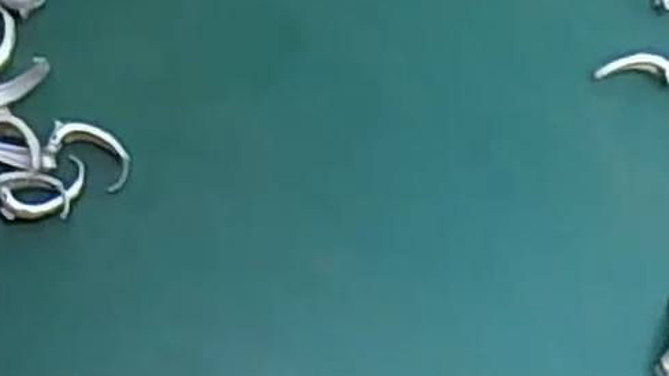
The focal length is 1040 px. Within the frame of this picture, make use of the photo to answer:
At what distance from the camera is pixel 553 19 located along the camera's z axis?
0.27m

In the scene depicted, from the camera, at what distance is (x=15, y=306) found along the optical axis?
22.8cm

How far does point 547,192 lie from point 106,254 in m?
0.10

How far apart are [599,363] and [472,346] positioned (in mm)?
29

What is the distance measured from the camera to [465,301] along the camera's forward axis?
0.24m

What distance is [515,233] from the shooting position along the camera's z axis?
24.9cm

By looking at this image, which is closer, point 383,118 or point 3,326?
point 3,326

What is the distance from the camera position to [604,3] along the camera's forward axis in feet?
0.90

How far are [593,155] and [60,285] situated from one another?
13.0 centimetres

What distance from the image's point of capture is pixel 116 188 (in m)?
0.24

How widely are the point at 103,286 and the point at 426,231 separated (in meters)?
0.08

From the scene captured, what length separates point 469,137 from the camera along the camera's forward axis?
0.25 m

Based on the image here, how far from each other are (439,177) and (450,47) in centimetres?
3.6

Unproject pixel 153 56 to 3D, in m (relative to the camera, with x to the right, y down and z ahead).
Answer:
(-0.045, -0.032, 0.252)

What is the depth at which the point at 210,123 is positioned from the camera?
0.25m

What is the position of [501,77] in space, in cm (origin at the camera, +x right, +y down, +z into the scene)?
(4.1, -2.8, 26.3)

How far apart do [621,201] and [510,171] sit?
1.06 inches

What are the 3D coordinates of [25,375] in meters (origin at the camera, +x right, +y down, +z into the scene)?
(-0.069, 0.042, 0.227)

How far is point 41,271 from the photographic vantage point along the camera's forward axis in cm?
23.1

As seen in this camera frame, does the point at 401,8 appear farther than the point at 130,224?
Yes

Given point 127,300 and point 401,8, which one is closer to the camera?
point 127,300
